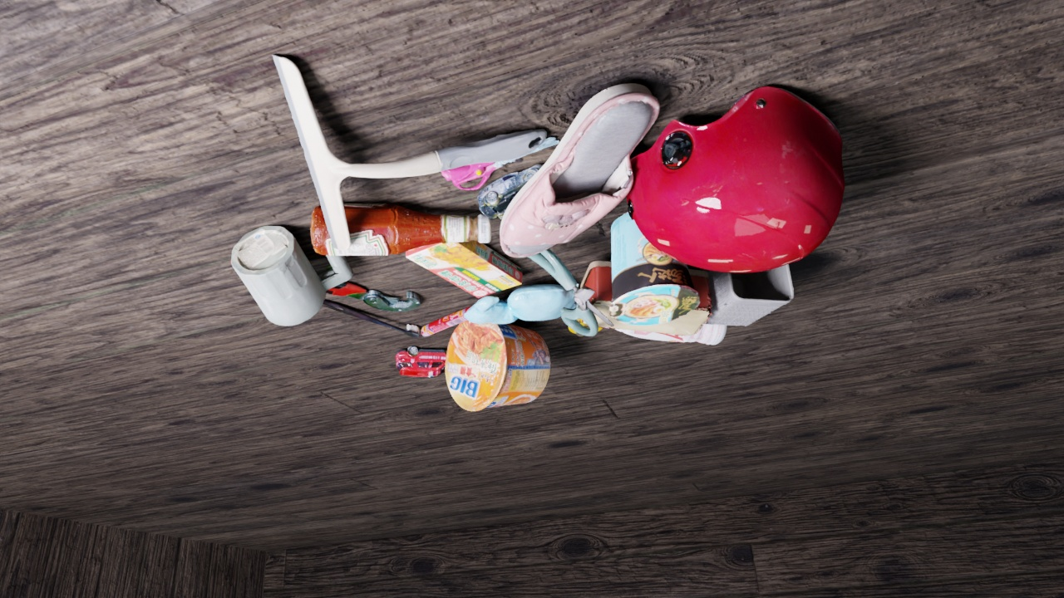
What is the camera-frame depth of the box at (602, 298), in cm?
104.4
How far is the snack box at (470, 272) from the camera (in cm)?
101.0
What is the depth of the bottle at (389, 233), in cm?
89.3
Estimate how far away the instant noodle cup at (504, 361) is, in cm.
120.7
